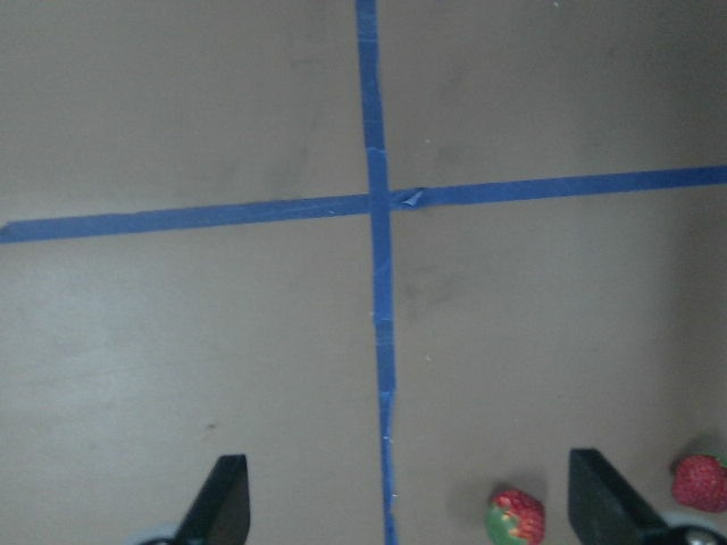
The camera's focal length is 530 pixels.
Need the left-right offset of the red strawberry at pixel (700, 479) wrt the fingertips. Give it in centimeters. Probably 17.5 cm right.
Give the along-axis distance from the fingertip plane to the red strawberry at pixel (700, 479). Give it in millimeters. Roughly 130 mm ahead of the tips.
